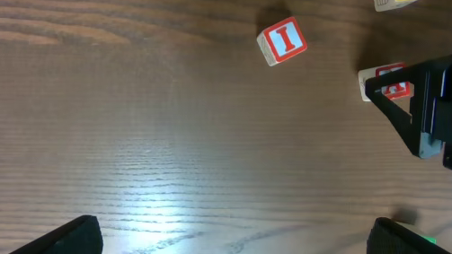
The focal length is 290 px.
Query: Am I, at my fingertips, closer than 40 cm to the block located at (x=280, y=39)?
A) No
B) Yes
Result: B
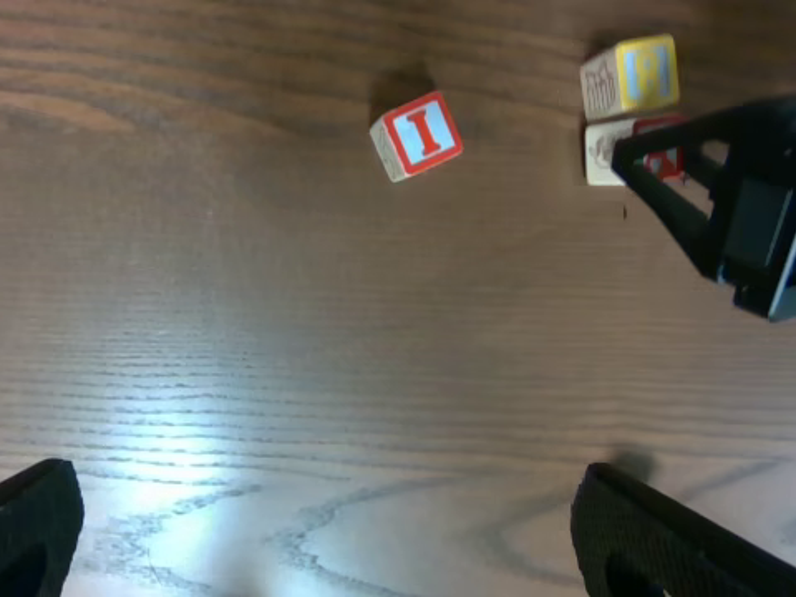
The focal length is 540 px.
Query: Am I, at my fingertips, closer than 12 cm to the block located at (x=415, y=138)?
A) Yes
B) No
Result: B
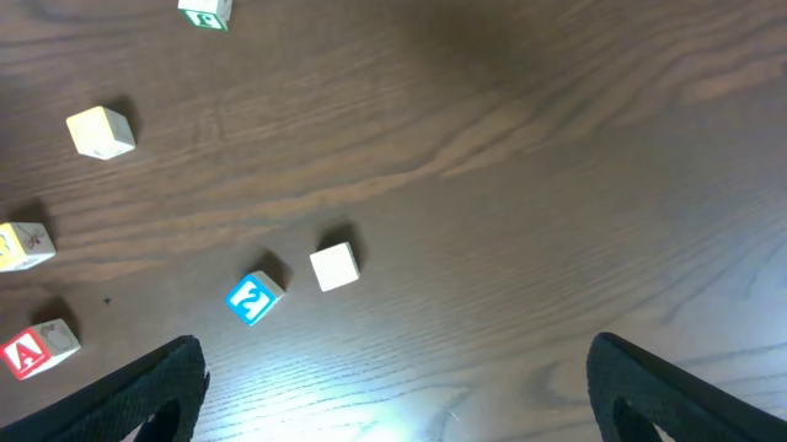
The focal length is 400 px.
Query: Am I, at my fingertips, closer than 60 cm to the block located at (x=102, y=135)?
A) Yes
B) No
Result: A
